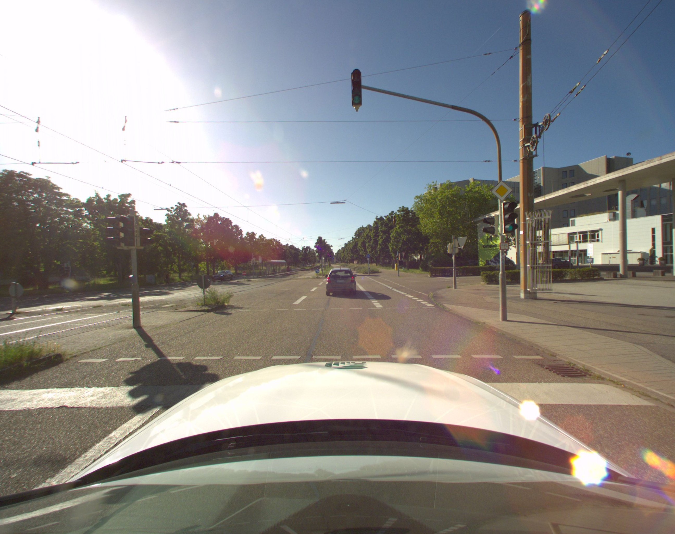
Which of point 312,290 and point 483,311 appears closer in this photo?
point 483,311

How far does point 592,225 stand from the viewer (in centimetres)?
4963

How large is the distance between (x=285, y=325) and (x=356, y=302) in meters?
4.74

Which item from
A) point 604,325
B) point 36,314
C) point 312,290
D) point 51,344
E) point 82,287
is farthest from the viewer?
point 82,287

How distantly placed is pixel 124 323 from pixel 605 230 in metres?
69.7

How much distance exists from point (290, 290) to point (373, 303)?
29.2 feet

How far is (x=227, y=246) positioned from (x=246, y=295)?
44.9 m

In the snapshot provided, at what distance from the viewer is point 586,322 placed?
6.22 meters

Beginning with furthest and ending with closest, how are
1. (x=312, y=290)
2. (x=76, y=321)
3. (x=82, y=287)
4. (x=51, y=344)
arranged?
(x=82, y=287), (x=312, y=290), (x=76, y=321), (x=51, y=344)

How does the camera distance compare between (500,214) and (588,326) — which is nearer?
(588,326)

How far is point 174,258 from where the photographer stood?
4350 centimetres

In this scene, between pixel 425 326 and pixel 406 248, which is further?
pixel 406 248

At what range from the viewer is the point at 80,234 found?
28652 millimetres

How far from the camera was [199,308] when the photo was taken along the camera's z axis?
33.2ft

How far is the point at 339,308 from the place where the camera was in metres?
9.65

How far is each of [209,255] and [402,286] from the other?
1917 inches

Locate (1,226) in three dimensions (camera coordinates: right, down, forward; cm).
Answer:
(-3283, -370, 2433)

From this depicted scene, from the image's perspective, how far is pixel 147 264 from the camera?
1710 inches

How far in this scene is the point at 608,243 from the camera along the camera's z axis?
155 ft

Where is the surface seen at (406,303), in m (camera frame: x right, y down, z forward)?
(2.69, 1.58, 10.55)

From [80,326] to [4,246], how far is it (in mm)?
28235

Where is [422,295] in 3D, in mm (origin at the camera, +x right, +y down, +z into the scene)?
(4261, 1537, 13401)

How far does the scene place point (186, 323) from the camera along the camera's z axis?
765 centimetres
